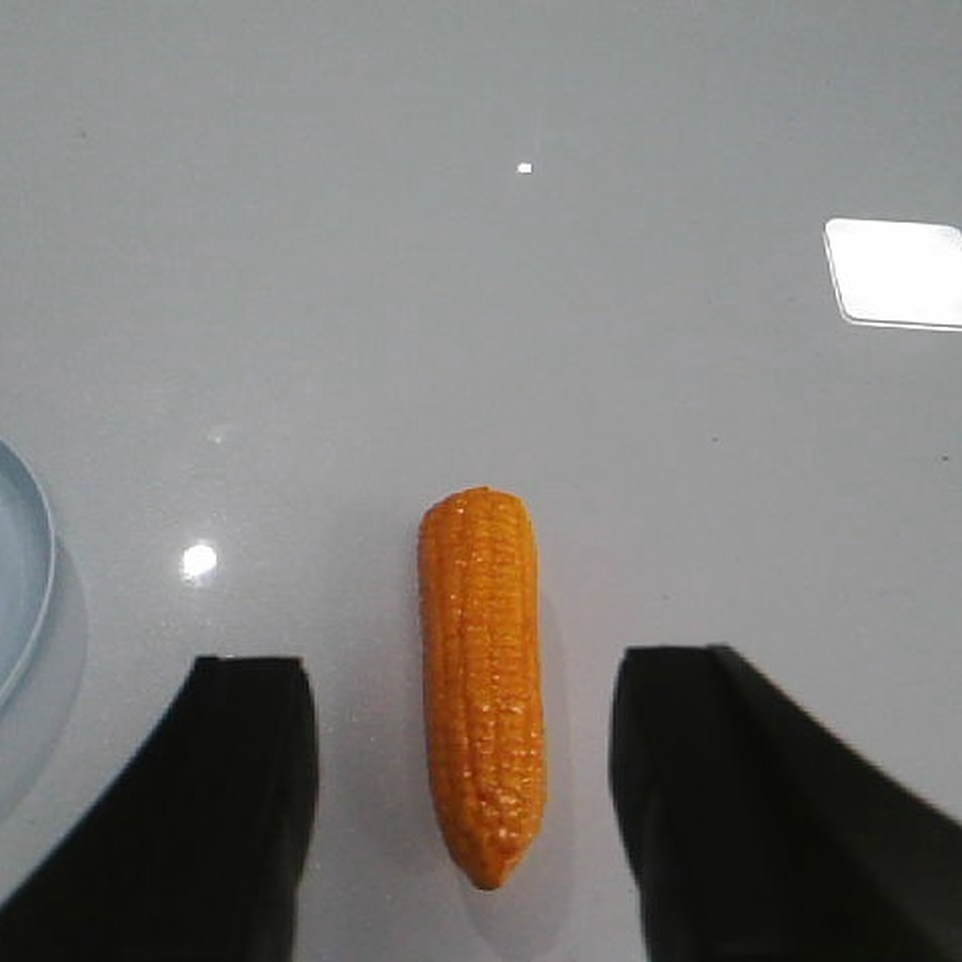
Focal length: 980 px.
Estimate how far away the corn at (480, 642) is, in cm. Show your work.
True size ≈ 13.4 cm
Opposite edges: (474, 490), (492, 888)
Size in pixels = √((492 − 474)² + (888 − 490)²) = 398 px
Distance = focal length × true size ÷ size in pixels = 980 × 13.4 ÷ 398 = 33.0 cm
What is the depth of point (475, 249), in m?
0.501
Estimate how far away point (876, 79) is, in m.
0.601
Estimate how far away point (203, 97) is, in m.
0.572
